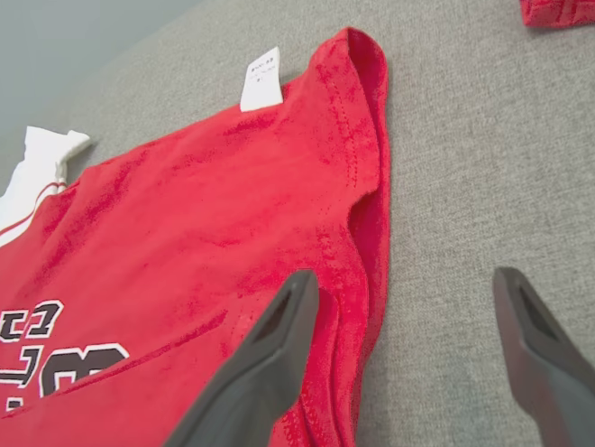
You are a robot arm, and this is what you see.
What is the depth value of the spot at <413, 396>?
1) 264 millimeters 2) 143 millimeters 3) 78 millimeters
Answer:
2)
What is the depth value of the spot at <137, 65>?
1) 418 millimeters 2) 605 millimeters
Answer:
1)
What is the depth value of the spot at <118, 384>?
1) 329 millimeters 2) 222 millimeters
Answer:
2)
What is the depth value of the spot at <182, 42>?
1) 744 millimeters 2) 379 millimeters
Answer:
2)
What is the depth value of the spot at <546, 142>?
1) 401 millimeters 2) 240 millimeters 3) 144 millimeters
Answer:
3)
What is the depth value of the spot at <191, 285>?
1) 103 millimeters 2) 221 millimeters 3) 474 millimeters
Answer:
2)
